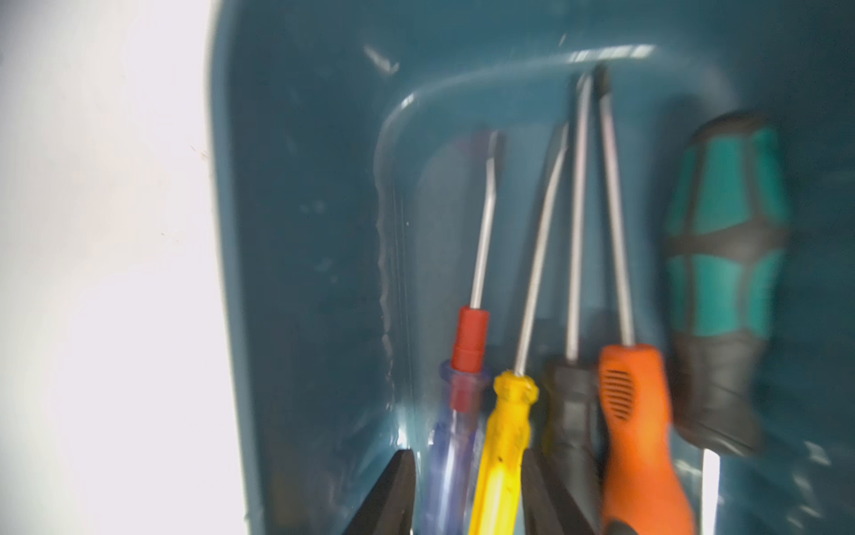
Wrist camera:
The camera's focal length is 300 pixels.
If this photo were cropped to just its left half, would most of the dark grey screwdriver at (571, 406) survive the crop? no
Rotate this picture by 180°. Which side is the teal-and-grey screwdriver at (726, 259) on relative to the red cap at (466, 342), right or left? left
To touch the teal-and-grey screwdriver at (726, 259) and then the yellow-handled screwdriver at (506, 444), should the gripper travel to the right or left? left
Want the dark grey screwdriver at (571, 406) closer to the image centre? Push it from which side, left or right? right
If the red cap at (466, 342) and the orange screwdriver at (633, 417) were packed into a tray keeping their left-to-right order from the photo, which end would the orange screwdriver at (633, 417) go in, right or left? right
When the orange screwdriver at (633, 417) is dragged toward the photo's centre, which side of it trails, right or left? right
